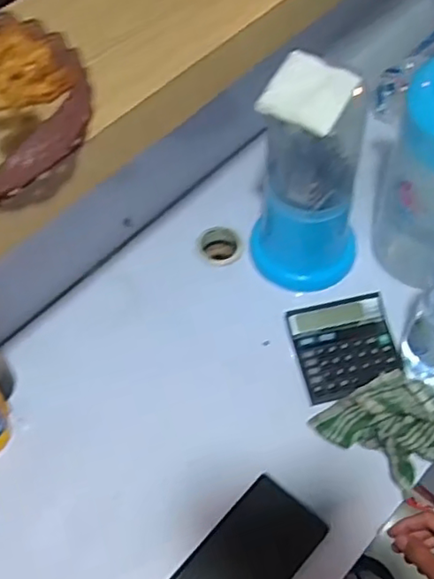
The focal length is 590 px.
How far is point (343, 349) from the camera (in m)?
0.73
